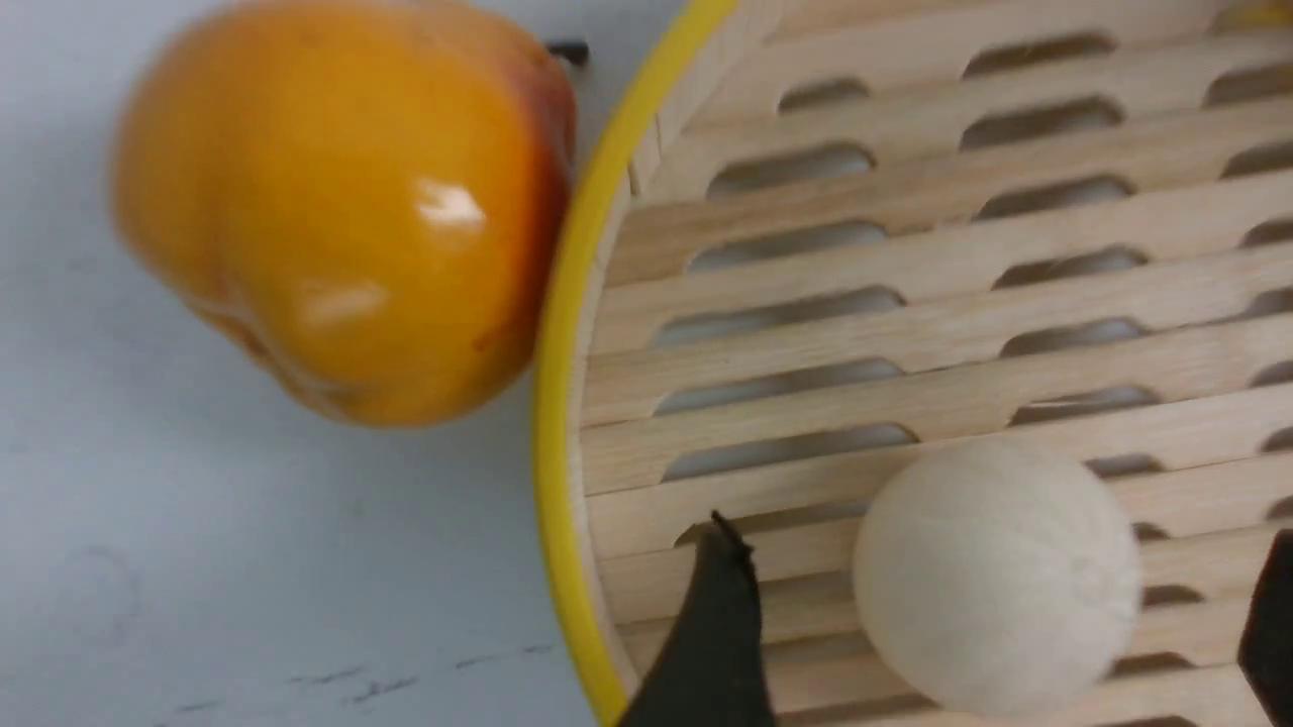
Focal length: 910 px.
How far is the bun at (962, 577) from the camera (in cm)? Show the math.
True span ≈ 5.4 cm
Opposite edges: (852, 577), (1142, 577)
Span in pixels = 1142 − 852 = 290 px
Distance = focal length × true span / span in pixels = 910 × 5.4 / 290 = 16.9 cm
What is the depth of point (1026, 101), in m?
0.199
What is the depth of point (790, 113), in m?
0.198
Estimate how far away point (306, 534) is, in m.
0.233
